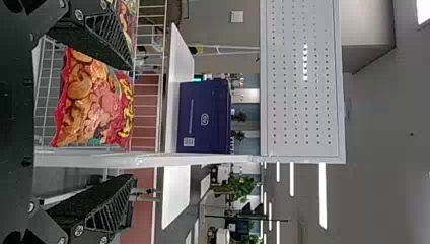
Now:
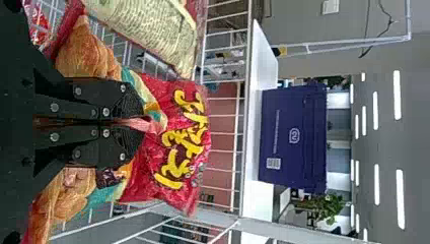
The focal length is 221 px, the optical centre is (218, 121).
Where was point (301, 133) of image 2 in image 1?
[210, 117]
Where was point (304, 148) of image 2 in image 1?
[212, 129]
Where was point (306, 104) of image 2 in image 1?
[214, 94]
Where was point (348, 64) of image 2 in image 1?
[250, 65]
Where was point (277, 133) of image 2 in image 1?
[191, 118]
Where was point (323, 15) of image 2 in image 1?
[231, 23]
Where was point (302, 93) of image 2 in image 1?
[211, 85]
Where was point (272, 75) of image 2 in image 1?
[188, 71]
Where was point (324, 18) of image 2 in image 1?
[231, 26]
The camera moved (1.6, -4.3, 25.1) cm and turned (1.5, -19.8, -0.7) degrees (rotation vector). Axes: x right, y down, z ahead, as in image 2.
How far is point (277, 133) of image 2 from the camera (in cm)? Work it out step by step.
In image 1: (191, 118)
Lens distortion: small
With the camera's turn undone = (191, 118) rotated by (-1.5, 19.8, 0.7) degrees = (268, 124)
Disparity in x = 268 - 277 = -9 px, too small to triangulate
Depth by eye ≈ 113.3 cm
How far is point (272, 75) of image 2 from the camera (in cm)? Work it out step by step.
In image 1: (188, 71)
Lens distortion: small
With the camera's turn undone = (188, 71) rotated by (-1.5, 19.8, 0.7) degrees = (266, 77)
Disparity in x = 266 - 272 = -6 px, too small to triangulate
Depth by eye ≈ 142.9 cm
